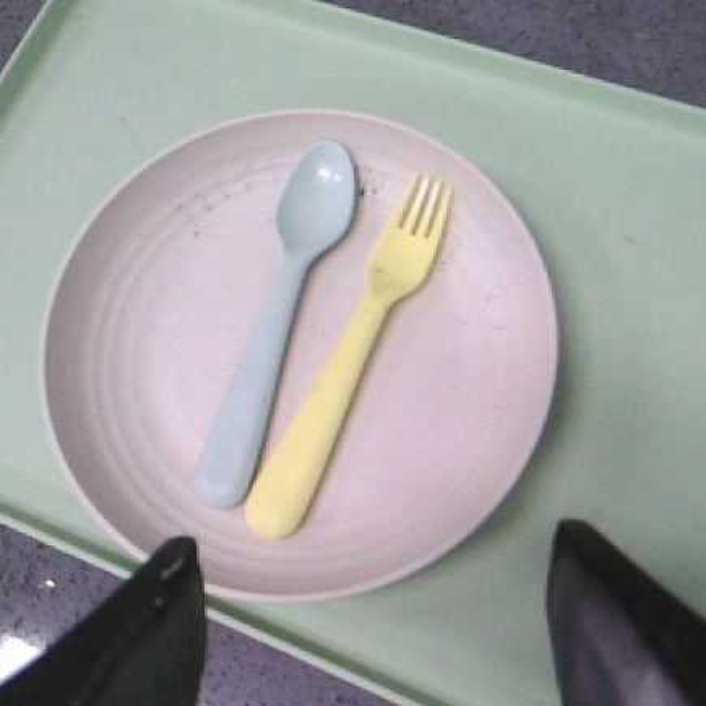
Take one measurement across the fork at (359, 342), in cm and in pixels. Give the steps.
True size ~ 15.8 cm
Opposite edges: (261, 535), (442, 182)
Size in pixels = sqrt((442 - 261)**2 + (535 - 182)**2) = 397 px
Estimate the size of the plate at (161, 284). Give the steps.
True size ~ 19.3 cm
Opposite edges: (43, 355), (555, 355)
Size in pixels = 555 - 43 = 512 px
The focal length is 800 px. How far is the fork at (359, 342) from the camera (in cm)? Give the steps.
Depth = focal length * true size / size in pixels = 800 * 15.8 / 397 = 31.8 cm
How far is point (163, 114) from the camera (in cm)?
36.9
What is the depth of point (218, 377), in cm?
32.2
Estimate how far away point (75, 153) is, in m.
0.366
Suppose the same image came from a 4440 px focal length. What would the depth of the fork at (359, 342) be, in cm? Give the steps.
Depth = focal length * true size / size in pixels = 4440 * 15.8 / 397 = 176.7 cm
